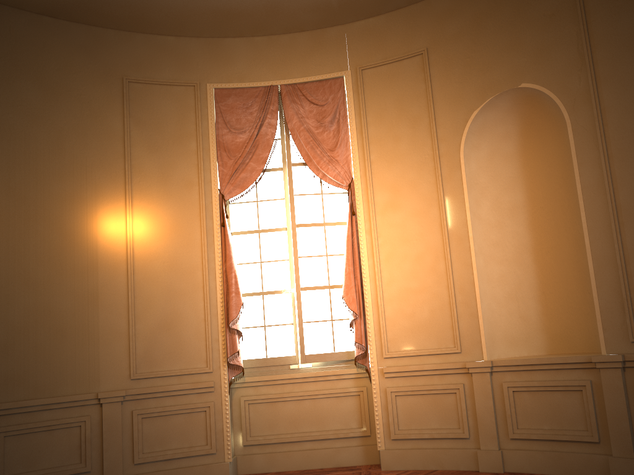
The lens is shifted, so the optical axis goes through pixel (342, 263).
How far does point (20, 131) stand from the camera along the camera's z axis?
15.3 ft

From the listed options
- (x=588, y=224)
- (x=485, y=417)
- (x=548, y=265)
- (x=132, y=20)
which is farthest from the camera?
(x=132, y=20)

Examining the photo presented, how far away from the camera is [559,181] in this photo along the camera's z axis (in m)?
4.74

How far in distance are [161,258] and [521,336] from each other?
331cm

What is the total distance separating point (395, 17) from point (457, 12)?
615 millimetres

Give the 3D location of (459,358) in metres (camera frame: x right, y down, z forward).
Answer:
(1.01, 0.82, 4.71)

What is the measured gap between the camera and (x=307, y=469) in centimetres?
509

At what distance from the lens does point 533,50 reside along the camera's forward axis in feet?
14.9

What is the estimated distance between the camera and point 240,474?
5106 millimetres

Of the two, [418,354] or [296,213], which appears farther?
[296,213]

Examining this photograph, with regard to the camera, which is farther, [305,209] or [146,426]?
[305,209]

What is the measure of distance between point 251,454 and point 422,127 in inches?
136

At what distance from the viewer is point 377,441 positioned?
192 inches

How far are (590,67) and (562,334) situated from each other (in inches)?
85.2

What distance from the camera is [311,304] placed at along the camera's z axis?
5.25m

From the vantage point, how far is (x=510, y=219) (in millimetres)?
4965

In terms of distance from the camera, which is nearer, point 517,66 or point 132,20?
point 517,66

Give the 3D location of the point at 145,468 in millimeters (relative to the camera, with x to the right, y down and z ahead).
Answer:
(-1685, 1765, 4706)

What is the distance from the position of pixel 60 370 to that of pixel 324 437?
2.36 m

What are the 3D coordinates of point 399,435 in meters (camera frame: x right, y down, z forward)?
(0.50, 1.51, 4.81)

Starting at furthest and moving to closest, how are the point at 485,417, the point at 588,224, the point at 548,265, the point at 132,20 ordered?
1. the point at 132,20
2. the point at 548,265
3. the point at 485,417
4. the point at 588,224

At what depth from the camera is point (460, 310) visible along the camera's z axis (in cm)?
474

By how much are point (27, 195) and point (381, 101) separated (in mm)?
3233
